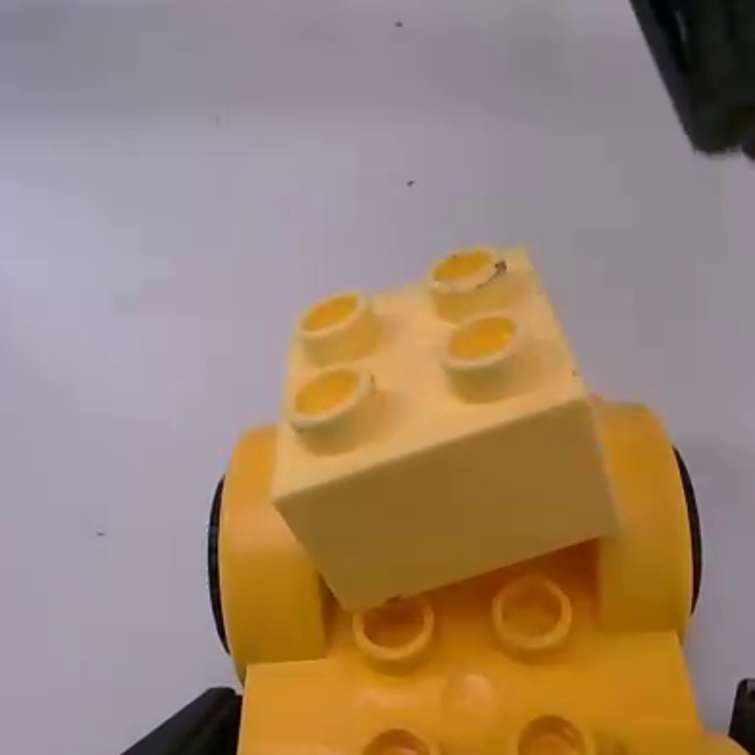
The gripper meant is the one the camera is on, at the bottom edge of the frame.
in my own camera frame should I move up or down so I'm pointing straight at the skewed pale-yellow block
Answer in a sentence. That's a move up.
how to center the jaws on the yellow chassis? left or right, up or down, how much
A rough figure will do. Answer in a sentence. 0.00 meters to the left and 0.01 meters up should do it.
